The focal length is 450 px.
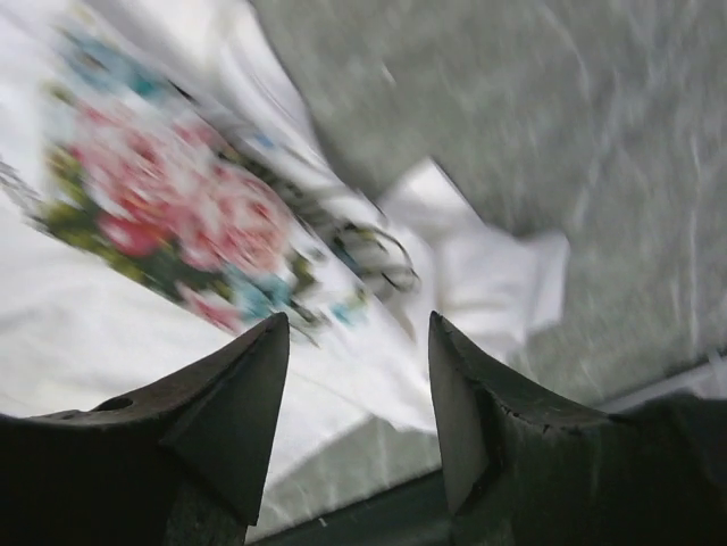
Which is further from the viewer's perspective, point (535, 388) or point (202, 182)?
point (202, 182)

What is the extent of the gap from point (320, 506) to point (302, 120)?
1.023 feet

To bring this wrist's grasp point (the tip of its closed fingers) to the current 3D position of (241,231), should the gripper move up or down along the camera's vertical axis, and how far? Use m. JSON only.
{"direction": "up", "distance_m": 0.040}

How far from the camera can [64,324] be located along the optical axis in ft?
1.067

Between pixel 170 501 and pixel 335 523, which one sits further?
pixel 335 523

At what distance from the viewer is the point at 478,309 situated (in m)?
0.288

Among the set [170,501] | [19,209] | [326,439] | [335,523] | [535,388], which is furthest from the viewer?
[335,523]

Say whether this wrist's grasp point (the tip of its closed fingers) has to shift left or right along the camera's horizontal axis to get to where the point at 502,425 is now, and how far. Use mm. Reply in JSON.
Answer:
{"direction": "right", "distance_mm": 24}

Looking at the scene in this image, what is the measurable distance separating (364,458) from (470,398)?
310mm

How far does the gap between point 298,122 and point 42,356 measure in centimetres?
26.3

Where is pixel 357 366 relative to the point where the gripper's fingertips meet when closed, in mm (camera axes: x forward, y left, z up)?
(109, 3, -37)

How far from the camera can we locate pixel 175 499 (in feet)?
0.217

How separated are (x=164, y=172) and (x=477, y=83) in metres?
0.191

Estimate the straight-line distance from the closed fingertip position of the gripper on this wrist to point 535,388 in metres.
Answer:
0.073

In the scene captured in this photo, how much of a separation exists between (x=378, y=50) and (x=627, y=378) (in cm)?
29.3

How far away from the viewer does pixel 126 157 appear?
0.814ft

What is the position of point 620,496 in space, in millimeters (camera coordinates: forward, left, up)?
(39, -22, -20)

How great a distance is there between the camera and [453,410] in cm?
9.8

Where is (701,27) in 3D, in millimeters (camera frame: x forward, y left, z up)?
(259, -192, 142)

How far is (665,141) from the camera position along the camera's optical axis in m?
0.280

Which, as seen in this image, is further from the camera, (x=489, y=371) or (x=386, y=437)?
(x=386, y=437)

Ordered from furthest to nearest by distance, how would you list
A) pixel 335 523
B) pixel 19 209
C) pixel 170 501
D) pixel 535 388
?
pixel 335 523 → pixel 19 209 → pixel 535 388 → pixel 170 501

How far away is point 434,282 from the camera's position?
0.898 feet

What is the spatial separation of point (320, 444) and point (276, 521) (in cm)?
9.4

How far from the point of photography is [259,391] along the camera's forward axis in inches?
4.32

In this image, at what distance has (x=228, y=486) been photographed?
88mm

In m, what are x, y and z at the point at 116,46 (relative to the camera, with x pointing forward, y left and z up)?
(0.261, 0.151, 0.132)
